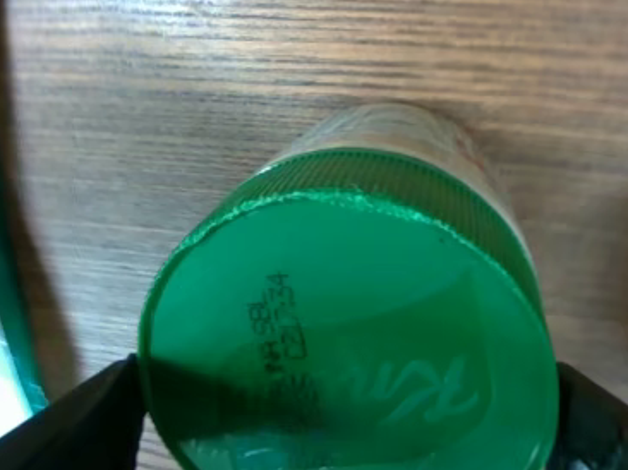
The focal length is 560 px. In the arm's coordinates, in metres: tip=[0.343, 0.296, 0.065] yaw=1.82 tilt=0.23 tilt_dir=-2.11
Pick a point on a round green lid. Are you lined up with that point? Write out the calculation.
Round green lid: pixel (349, 366)
Going straight down, the gripper lands at: (340, 388)
Offset right in the image: about 0.004 m
Offset up in the image: about 0.011 m
Image right, in the arm's axes = (cos(yaw), sin(yaw)) = (cos(1.82), sin(1.82)) = (-0.247, 0.969)
Image up, in the arm's axes = (-sin(yaw), cos(yaw)) = (-0.969, -0.247)
Move = offset right * image right + offset up * image up = 0.004 * (-0.247, 0.969) + 0.011 * (-0.969, -0.247) = (-0.012, 0.001) m
Goal = tip + move = (0.343, 0.296) + (-0.012, 0.001) = (0.331, 0.297) m
Length of the move = sqrt((-0.012)^2 + 0.001^2) = 0.012 m
Lined up (within 0.02 m)? 0.012 < 0.02, so yes
